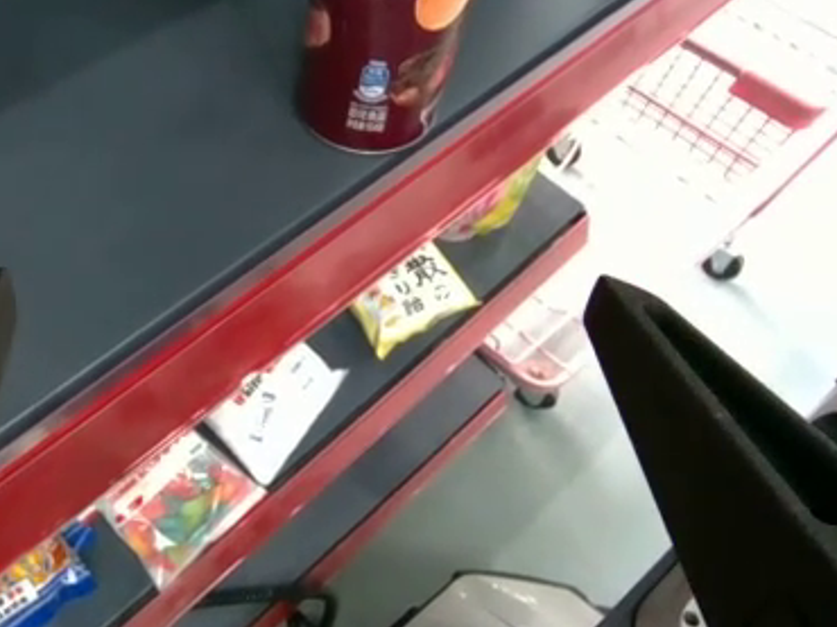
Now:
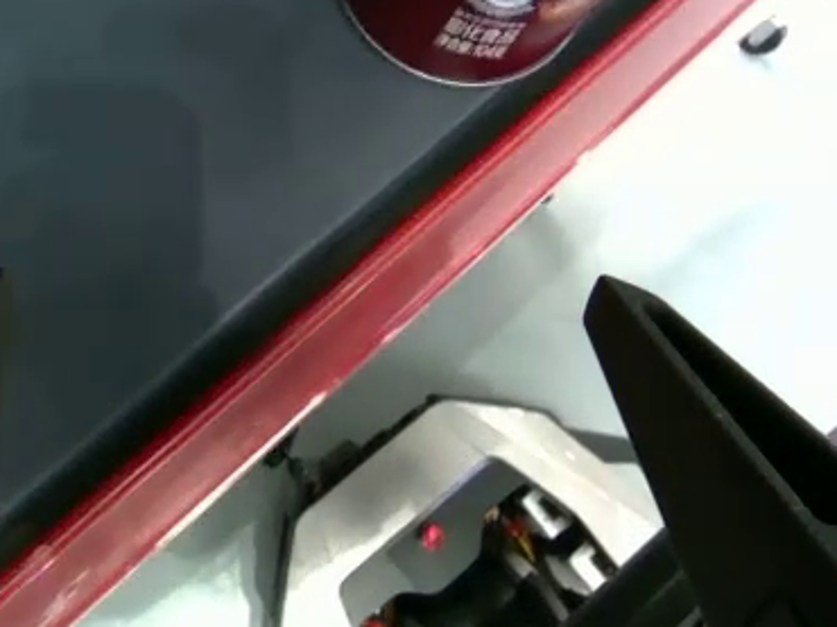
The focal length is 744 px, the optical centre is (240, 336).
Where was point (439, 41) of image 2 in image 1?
[348, 124]
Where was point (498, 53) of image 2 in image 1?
[380, 128]
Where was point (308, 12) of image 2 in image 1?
[280, 121]
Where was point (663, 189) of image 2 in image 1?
hidden
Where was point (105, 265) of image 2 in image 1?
[166, 236]
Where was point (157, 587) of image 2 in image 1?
out of view
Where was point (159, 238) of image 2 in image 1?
[196, 223]
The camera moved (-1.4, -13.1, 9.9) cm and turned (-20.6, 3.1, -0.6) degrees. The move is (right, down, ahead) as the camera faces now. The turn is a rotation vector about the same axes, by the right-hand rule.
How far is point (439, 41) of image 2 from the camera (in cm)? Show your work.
In image 1: (348, 124)
Lens distortion: small
Corrected for the turn = (348, 124) rotated by (20.6, -3.1, 0.6) degrees = (328, -210)
Shift in y = -210 - 41 = -251 px
Pixels from centre = -210 - 336 = -546 px
Depth = (focal length * move down - pixels from centre * move ahead) / shift = (744 * (-13.1) - (-546) * 9.9) / (-251) = (-9746.4 - (-5405.4)) / (-251) = -4341 / (-251) = 17.3 cm
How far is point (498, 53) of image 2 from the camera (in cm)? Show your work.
In image 1: (380, 128)
Lens distortion: small
Corrected for the turn = (380, 128) rotated by (20.6, -3.1, 0.6) degrees = (365, -203)
Shift in y = -203 - 53 = -256 px
Pixels from centre = -203 - 336 = -539 px
Depth = (focal length * move down - pixels from centre * move ahead) / shift = (744 * (-13.1) - (-539) * 9.9) / (-256) = (-9746.4 - (-5336.1)) / (-256) = -4410.3 / (-256) = 17.2 cm
